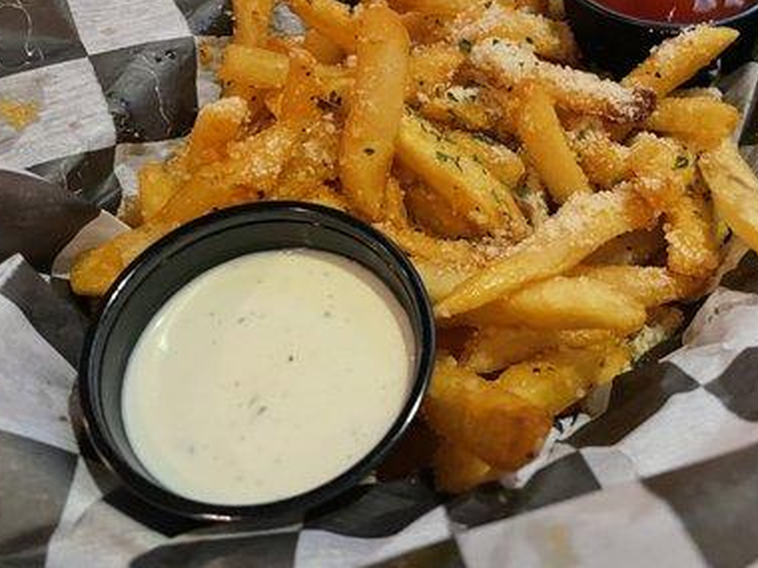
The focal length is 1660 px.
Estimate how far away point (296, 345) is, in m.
0.364
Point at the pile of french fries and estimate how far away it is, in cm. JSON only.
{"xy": [473, 184], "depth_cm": 38.1}
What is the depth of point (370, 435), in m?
0.350
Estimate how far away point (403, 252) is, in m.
0.376
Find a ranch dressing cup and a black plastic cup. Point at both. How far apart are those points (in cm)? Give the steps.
Ranch dressing cup: at (256, 363), depth ≈ 36.1 cm
Black plastic cup: at (178, 274), depth ≈ 38.1 cm
Gap across the image ≈ 2.7 cm
Depth gap = 38.1 - 36.1 = 2.0 cm
Straight-line distance = √(gap across the image² + depth gap²) = √(2.7² + 2.0²) = 3.4 cm
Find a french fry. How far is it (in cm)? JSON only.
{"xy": [374, 108], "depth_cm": 38.6}
